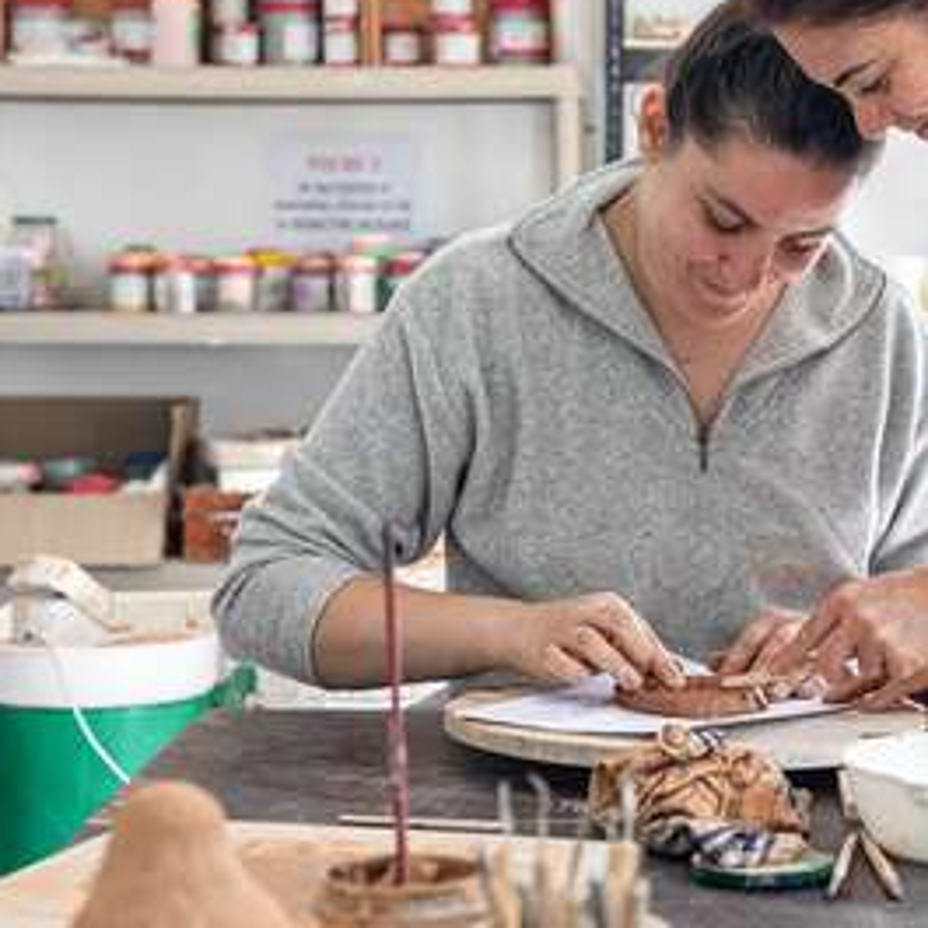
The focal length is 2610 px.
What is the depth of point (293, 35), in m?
4.875
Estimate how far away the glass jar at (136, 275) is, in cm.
475.0
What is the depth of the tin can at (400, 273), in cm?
480.1
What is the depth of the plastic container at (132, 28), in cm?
490.2
